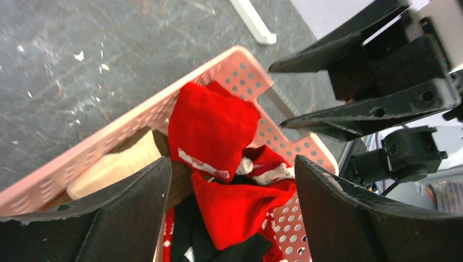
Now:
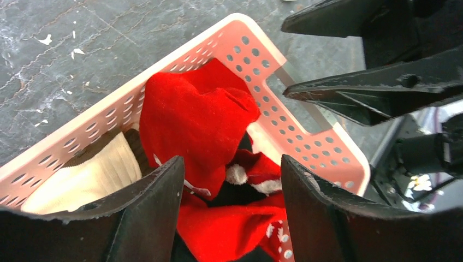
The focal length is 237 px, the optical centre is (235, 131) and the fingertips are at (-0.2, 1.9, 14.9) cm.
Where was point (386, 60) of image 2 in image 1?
[352, 91]
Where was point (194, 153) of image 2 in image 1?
[221, 140]
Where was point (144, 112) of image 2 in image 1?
[178, 111]
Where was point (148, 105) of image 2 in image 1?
[183, 105]
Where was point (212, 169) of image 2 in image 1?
[234, 153]
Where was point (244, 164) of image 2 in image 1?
[251, 156]
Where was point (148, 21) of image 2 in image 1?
[159, 49]
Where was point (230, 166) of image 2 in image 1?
[242, 156]
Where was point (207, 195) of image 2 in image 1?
[225, 177]
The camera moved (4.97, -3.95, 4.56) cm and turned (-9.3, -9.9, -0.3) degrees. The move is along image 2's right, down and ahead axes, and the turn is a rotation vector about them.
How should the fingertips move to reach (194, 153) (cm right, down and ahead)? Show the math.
In image 1: (221, 140)
Lens distortion: small
Corrected for the turn = (221, 140) rotated by (9.3, 9.9, 0.3) degrees = (262, 101)
Shift in x = 262 − 194 = 68 px
Pixels from centre = 262 − 235 = 27 px
Depth = (focal length × move right − pixels from centre × move ahead) ÷ shift = (237 × 4.97 − 27 × 4.56) ÷ 68 = (1177.89 − 123.12) ÷ 68 = 1054.77 ÷ 68 = 15.5 cm
Right of the camera = (x − centre x) × depth ÷ focal length = (194 − 235) × 15.5 ÷ 237 = -2.7 cm
Down from the camera = (y − centre y) × depth ÷ focal length = (153 − 131) × 15.5 ÷ 237 = 1.4 cm
From the fingertips = (right, down, depth) − fingertips = (-2.7, 1.4, 15.5) − (-0.2, 1.9, 14.9) = (-2.5, -0.5, 0.6) cm
Would closing now pinch that exact spot? maybe
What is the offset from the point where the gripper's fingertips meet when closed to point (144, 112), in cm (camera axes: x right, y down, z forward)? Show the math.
In image 1: (178, 111)
Lens distortion: small
Corrected for the turn = (178, 111) rotated by (9.3, 9.9, 0.3) degrees = (219, 72)
Shift in x = 219 − 144 = 75 px
Pixels from centre = 219 − 235 = -16 px
Depth = (focal length × move right − pixels from centre × move ahead) ÷ shift = (237 × 4.97 − (-16) × 4.56) ÷ 75 = (1177.89 − (-72.96)) ÷ 75 = 1250.85 ÷ 75 = 16.7 cm
Right of the camera = (x − centre x) × depth ÷ focal length = (144 − 235) × 16.7 ÷ 237 = -6.4 cm
Down from the camera = (y − centre y) × depth ÷ focal length = (112 − 131) × 16.7 ÷ 237 = -1.3 cm
From the fingertips = (right, down, depth) − fingertips = (-6.4, -1.3, 16.7) − (-0.2, 1.9, 14.9) = (-6.2, -3.2, 1.8) cm
Would closing now pinch that exact spot? no
